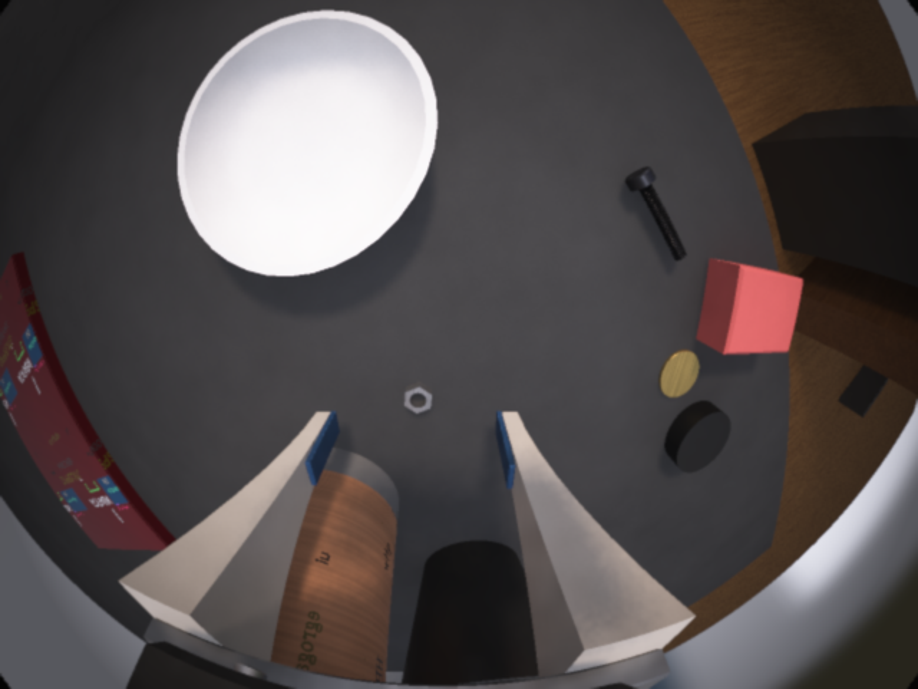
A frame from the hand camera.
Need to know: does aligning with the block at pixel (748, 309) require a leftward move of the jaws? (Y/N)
N
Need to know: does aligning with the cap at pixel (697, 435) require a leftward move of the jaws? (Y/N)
N
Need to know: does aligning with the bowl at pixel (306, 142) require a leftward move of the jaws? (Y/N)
Y
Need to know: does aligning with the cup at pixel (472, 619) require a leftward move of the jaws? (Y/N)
N
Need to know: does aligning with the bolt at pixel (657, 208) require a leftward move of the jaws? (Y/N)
N
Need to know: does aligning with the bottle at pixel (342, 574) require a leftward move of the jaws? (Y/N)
Y
